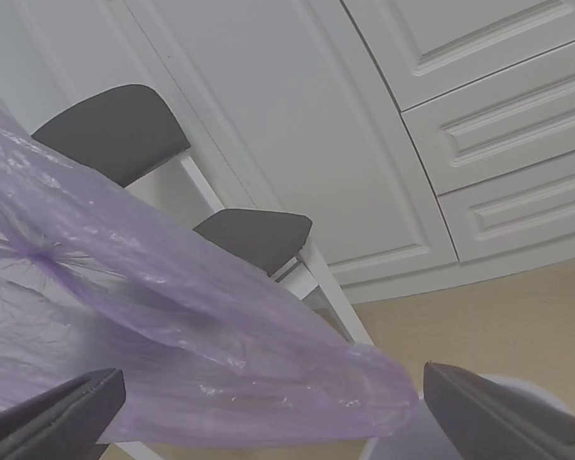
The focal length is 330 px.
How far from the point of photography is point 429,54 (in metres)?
0.480

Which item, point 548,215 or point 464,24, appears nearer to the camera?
point 464,24

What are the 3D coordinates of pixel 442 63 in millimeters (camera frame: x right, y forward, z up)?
(264, 479, 274)

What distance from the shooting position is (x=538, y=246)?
0.602m

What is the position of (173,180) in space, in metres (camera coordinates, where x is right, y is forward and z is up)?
(-0.310, 0.846, 0.134)

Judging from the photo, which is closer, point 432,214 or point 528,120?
point 528,120

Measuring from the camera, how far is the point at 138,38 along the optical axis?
0.631 m

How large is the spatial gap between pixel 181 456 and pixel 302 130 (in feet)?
2.736

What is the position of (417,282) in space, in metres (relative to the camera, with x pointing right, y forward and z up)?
(0.320, 0.773, -0.130)

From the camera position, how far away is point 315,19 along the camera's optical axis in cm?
50.5

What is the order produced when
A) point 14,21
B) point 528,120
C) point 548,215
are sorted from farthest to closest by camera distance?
point 14,21 → point 548,215 → point 528,120

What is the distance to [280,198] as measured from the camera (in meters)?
0.763

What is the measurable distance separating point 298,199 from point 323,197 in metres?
0.060

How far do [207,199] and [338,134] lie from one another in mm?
317

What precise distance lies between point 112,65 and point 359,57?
60.6 centimetres

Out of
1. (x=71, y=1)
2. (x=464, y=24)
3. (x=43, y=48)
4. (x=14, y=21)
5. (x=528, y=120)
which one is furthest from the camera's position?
(x=14, y=21)

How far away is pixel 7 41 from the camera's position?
825 millimetres

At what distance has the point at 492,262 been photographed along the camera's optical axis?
2.189 feet

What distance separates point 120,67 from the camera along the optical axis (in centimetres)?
69.3

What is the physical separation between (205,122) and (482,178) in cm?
59.6

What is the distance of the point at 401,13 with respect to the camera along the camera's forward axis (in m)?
0.455

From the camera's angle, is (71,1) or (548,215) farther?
(71,1)

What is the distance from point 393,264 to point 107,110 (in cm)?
72.8
